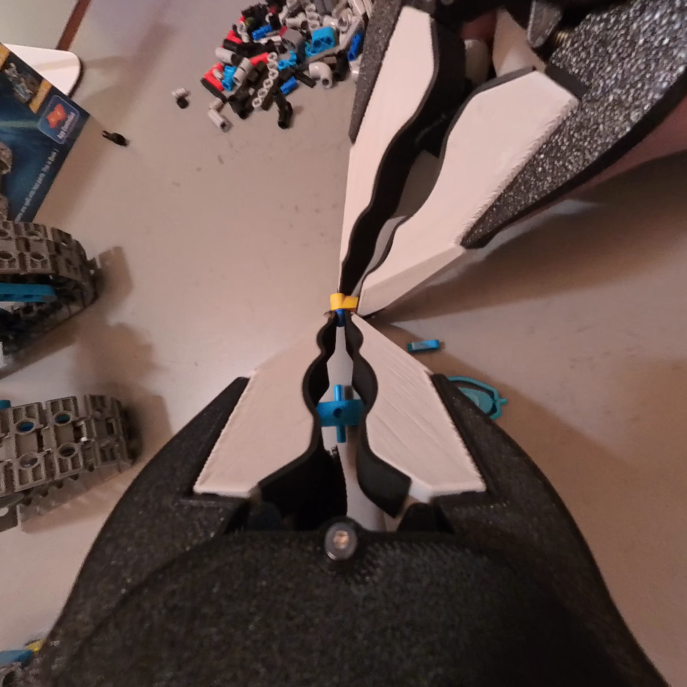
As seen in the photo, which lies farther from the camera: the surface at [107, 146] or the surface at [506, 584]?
The surface at [107, 146] is further.
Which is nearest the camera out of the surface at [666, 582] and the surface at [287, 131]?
The surface at [666, 582], by the look of it.
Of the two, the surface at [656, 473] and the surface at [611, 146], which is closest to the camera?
The closer one is the surface at [611, 146].
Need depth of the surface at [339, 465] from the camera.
15.0 cm from the camera.
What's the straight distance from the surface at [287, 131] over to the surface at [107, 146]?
Close to 15.8 cm.
